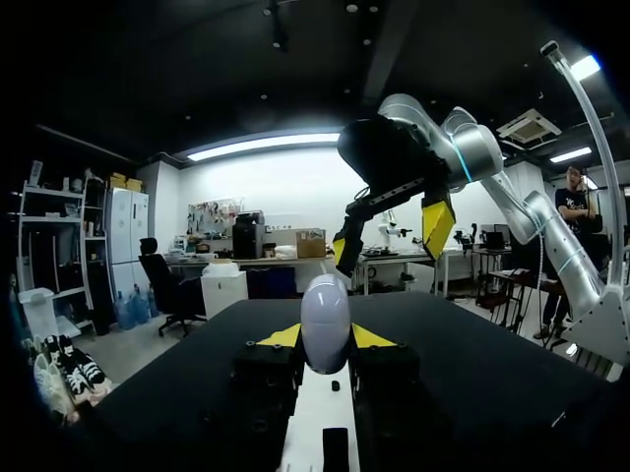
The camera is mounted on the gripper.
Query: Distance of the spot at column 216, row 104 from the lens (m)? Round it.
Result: I'd estimate 2.4 meters.
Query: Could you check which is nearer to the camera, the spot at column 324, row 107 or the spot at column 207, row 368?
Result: The spot at column 207, row 368, by the look of it.
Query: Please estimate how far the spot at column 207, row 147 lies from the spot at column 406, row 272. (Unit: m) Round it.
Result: 3.8 meters
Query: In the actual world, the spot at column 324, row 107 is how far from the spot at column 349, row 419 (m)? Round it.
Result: Close to 3.5 meters.
